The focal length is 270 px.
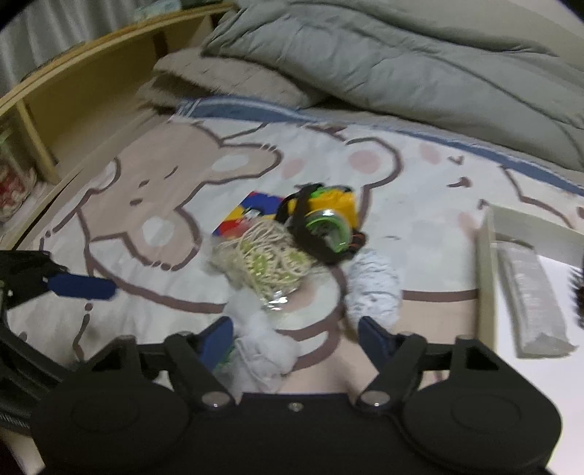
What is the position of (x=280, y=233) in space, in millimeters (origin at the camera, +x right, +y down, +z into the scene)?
(-18, -21, 271)

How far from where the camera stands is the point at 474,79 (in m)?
0.41

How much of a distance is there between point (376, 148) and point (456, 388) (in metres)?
0.38

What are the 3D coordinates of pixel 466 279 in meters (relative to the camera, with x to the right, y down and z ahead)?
(0.173, 0.026, 0.241)

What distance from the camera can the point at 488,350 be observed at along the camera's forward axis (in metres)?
0.07

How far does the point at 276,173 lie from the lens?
385mm

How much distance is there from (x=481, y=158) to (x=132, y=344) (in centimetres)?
45.6

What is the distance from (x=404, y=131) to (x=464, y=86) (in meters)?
0.23

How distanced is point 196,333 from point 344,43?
63.6cm

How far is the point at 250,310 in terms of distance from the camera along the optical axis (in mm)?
203

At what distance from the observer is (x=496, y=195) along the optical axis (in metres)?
0.30

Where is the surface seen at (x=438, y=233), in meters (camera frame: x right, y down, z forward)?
(0.162, -0.024, 0.283)

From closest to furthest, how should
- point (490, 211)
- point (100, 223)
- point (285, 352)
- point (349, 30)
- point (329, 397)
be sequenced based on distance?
point (329, 397)
point (285, 352)
point (490, 211)
point (100, 223)
point (349, 30)

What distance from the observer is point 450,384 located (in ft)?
0.18

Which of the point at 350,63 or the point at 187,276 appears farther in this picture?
the point at 350,63

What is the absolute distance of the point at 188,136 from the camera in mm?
481

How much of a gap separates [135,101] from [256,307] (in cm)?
97.5

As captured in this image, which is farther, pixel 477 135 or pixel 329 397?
pixel 477 135

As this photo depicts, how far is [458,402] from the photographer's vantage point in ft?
0.16

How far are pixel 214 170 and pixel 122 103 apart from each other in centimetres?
70.4

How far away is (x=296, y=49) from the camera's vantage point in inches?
18.37

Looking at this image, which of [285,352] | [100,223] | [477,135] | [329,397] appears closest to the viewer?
[329,397]

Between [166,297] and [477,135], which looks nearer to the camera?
[166,297]
